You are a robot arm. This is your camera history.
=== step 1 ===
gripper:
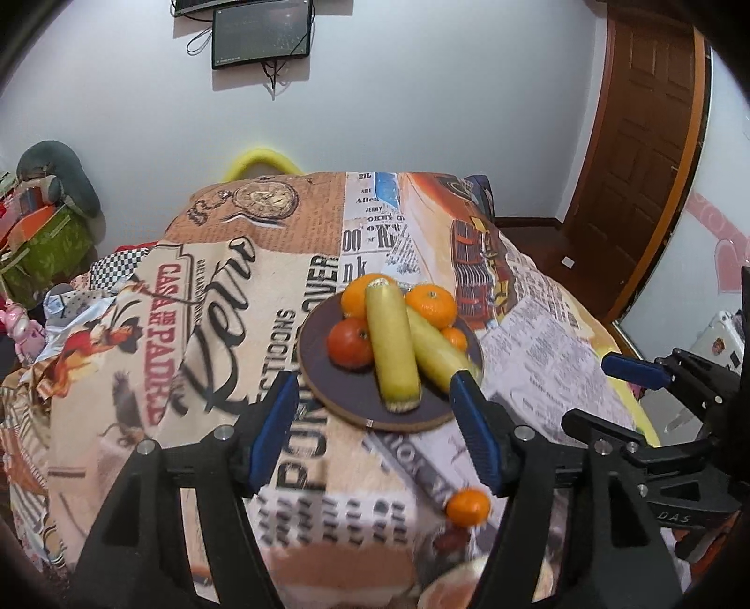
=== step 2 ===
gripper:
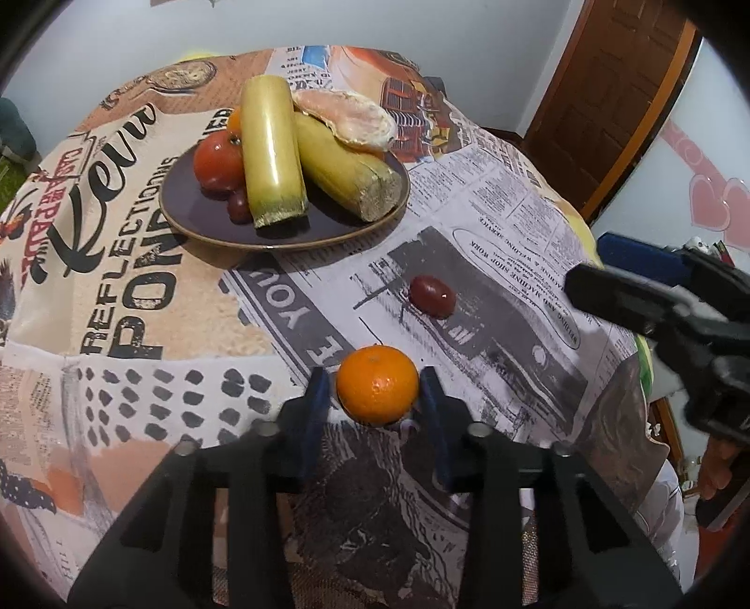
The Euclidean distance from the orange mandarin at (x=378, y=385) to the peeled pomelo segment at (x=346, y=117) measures 166 mm.
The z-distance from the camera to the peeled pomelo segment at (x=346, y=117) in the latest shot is 164 mm.
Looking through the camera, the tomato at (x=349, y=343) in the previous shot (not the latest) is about 261 mm away.
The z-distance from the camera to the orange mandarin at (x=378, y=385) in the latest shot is 105 mm.
